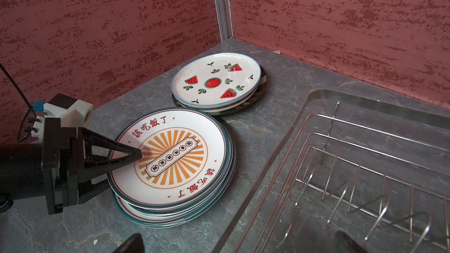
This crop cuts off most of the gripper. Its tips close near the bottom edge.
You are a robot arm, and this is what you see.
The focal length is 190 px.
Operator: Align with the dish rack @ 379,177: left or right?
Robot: right
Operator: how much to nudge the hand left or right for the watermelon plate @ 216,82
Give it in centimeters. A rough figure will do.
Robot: left 4 centimeters
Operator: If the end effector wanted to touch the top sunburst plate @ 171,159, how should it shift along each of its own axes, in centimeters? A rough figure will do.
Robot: left 10 centimeters, down 8 centimeters and forward 20 centimeters
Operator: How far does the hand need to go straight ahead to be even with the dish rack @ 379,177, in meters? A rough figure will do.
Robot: about 0.16 meters
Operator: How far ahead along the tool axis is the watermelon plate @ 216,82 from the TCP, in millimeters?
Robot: about 386 millimeters
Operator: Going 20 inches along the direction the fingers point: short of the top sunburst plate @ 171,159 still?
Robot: nope
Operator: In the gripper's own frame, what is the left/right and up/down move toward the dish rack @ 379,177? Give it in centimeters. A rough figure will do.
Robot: right 21 centimeters and down 9 centimeters
